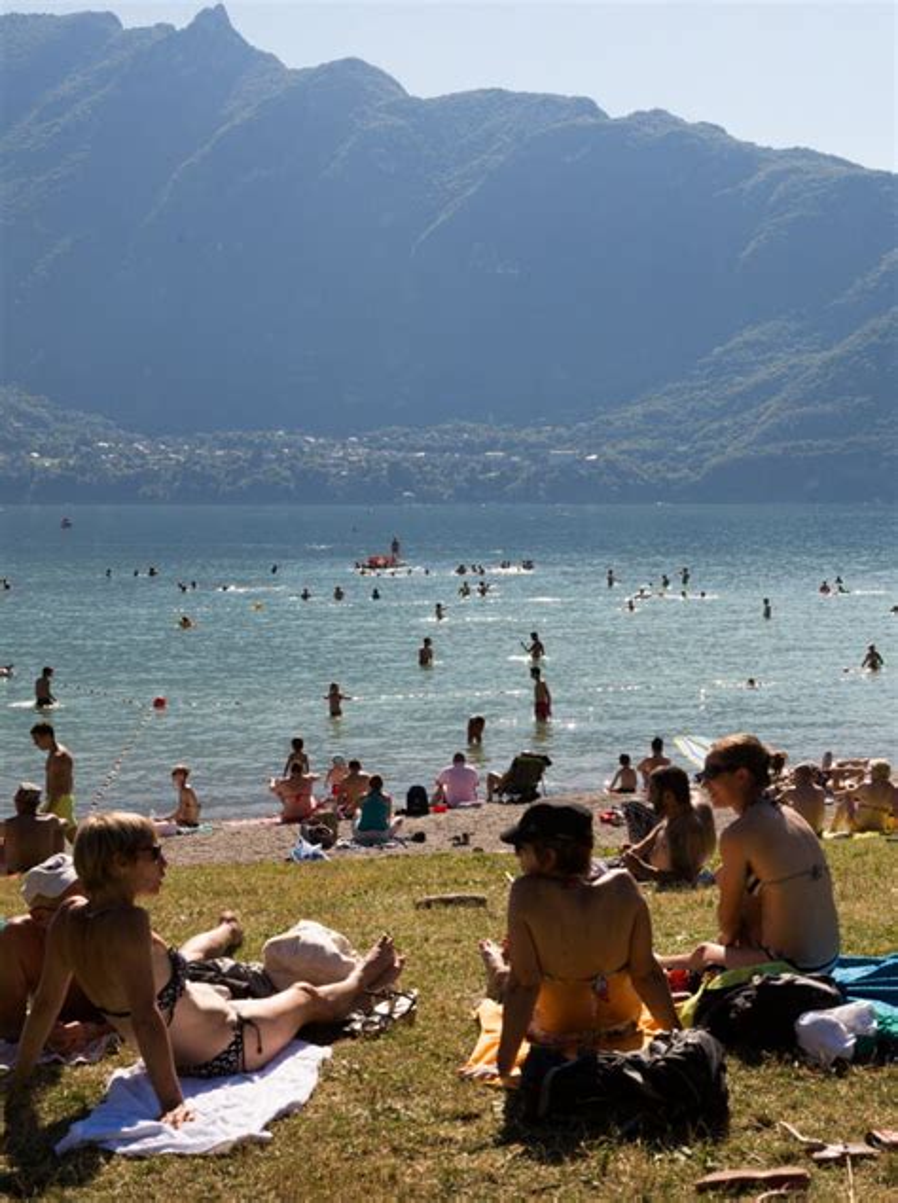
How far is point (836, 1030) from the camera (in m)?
7.059
